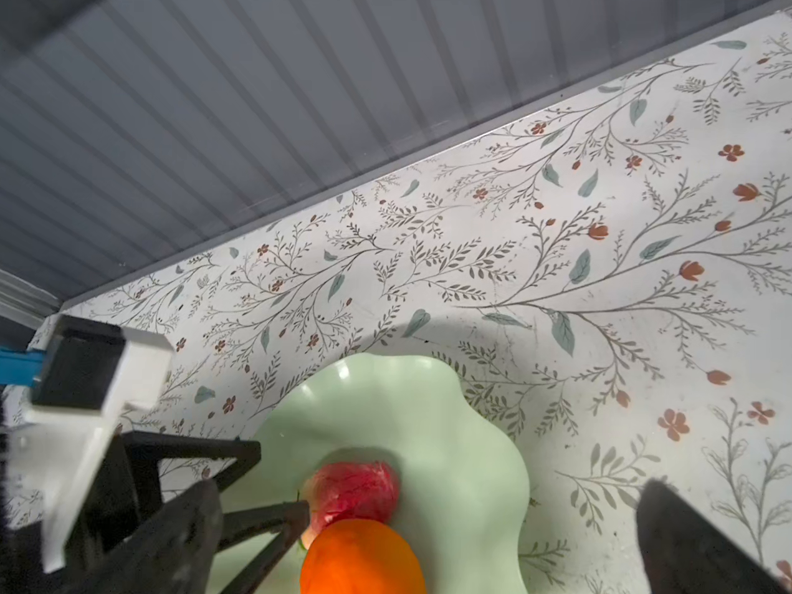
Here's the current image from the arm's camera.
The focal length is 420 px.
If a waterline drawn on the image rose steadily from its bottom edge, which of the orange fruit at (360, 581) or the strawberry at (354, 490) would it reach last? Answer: The strawberry
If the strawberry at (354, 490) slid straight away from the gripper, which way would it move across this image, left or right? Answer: Left
